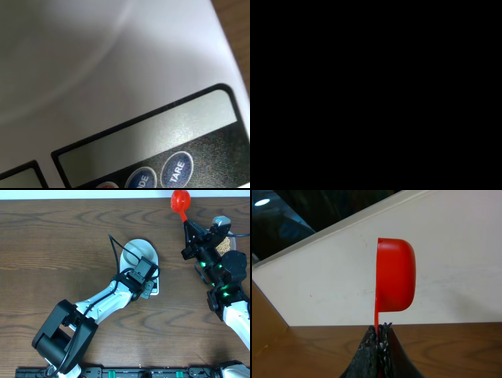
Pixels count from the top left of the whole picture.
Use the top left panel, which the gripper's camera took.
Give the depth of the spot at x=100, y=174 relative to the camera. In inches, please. 4.1 inches
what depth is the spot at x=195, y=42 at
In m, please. 0.110 metres
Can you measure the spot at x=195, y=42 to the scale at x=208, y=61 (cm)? 0.8 centimetres
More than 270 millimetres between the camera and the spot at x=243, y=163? no
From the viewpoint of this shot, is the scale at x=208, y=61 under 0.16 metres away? yes
